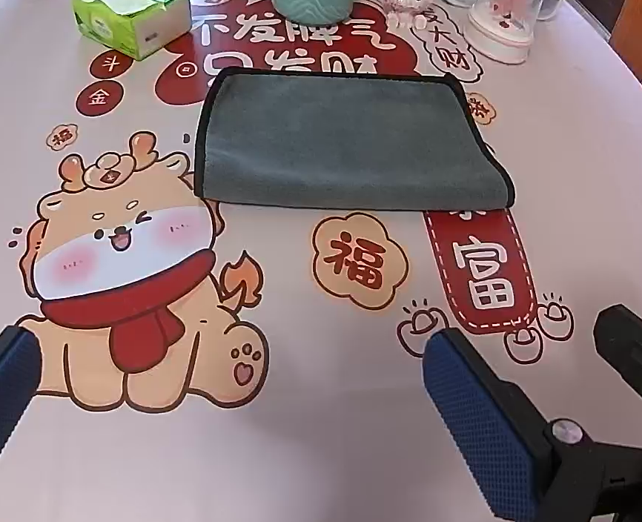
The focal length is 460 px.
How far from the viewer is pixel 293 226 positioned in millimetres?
388

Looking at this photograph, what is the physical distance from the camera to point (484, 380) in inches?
3.77

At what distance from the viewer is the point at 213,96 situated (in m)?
0.436

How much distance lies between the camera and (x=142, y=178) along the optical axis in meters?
0.394

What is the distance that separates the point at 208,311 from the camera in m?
0.339

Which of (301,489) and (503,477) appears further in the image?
(301,489)

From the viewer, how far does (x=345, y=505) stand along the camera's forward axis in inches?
11.07

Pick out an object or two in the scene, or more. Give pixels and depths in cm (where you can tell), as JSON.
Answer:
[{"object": "glass dome", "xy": [512, 4]}, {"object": "green tissue box", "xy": [130, 15], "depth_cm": 43.6}]

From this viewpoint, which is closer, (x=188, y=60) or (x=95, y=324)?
(x=95, y=324)

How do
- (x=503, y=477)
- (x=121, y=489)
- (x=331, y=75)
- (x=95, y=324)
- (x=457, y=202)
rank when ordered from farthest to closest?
(x=331, y=75)
(x=457, y=202)
(x=95, y=324)
(x=121, y=489)
(x=503, y=477)

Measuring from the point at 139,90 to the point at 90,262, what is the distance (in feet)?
0.745

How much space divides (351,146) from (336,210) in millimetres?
72

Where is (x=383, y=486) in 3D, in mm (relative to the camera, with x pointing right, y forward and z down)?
(50, 291, 157)

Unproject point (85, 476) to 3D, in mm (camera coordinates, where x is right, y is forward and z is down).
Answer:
(-152, 261, 156)

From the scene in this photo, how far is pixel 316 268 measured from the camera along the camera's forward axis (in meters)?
0.371

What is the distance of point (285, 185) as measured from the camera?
1.251 ft

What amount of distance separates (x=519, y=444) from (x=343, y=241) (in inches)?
12.40

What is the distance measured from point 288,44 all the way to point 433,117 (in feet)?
0.689
